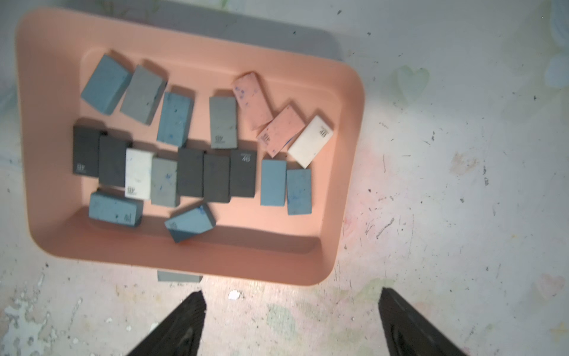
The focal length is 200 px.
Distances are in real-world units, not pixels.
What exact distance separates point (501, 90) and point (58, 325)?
552 mm

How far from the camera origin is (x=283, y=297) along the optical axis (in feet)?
0.781

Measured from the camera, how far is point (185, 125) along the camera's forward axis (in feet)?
0.635

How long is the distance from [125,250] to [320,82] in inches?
9.58

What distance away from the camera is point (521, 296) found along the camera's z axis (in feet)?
0.825

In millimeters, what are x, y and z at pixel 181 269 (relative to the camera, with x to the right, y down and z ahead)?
(-97, 75, 186)

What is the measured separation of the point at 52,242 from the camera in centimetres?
18.2

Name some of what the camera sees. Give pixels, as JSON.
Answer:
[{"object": "grey eraser", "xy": [180, 276]}]

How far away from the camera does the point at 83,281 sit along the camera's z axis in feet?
0.737

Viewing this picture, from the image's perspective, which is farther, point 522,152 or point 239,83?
point 522,152

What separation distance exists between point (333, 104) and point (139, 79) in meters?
0.186

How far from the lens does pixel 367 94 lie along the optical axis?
20.8cm

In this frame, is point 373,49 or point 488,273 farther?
point 488,273

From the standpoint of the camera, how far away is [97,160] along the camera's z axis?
0.194 metres

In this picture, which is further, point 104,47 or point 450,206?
point 450,206

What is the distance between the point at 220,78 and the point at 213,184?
98mm

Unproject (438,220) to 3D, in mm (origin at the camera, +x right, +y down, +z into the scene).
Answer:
(176, 40, 232)

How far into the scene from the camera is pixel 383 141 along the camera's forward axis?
216 mm
